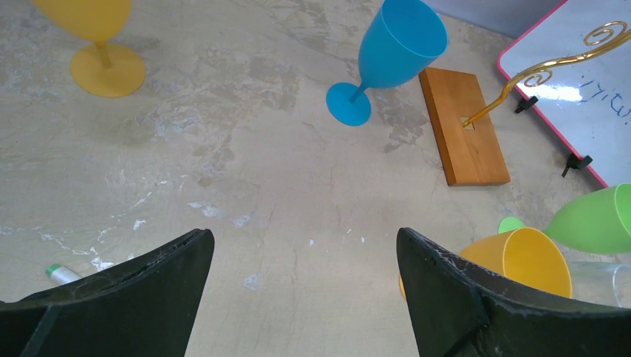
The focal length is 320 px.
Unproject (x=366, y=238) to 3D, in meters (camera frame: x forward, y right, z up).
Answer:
(0.421, 0.061, -0.075)

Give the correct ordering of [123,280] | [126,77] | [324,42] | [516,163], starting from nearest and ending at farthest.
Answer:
[123,280]
[126,77]
[324,42]
[516,163]

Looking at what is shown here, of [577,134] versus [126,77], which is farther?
[577,134]

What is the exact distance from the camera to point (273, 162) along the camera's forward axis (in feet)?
1.342

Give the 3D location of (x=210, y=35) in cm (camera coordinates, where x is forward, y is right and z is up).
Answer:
(43.8, -15.1, 20.2)

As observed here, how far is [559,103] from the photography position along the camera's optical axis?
1.972 ft

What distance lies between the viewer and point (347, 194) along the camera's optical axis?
1.418 feet

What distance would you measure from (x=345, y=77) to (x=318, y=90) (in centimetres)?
5.8

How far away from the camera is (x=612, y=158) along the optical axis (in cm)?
59.2

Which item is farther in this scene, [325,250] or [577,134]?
[577,134]

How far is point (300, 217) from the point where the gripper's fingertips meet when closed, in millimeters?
251

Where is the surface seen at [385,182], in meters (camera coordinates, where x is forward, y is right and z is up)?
(0.462, 0.094, -0.001)

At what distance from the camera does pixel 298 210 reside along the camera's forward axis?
1.311ft

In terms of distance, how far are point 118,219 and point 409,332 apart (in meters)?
0.360

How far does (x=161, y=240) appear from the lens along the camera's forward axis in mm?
334

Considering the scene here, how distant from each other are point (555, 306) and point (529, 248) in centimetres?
30.5

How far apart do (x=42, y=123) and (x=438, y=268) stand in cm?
40.9

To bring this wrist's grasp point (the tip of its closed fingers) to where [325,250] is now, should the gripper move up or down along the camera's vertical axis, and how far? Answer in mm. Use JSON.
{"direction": "down", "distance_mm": 60}

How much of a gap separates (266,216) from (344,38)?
333mm

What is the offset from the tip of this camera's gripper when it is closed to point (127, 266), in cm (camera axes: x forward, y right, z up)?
(-5.4, -5.0, 0.0)

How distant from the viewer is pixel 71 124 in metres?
0.339

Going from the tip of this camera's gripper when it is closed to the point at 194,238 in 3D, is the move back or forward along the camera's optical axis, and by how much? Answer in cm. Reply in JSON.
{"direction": "back", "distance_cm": 2.2}

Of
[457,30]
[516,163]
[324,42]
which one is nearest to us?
[324,42]

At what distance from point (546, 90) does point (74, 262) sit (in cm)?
77.3

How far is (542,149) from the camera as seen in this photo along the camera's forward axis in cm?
62.3

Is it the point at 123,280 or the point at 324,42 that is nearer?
the point at 123,280

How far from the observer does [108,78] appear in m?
0.366
